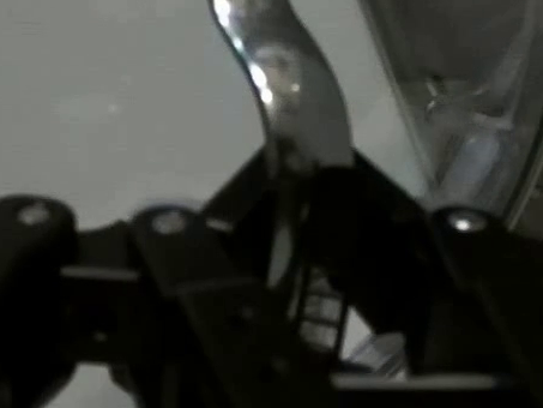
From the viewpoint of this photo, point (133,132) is 27.0 cm away.
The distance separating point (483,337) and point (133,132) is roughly 17.9 cm.
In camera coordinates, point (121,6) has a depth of 25.5 cm.
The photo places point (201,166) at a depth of 28.0 cm.
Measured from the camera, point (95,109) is 26.4 cm away.
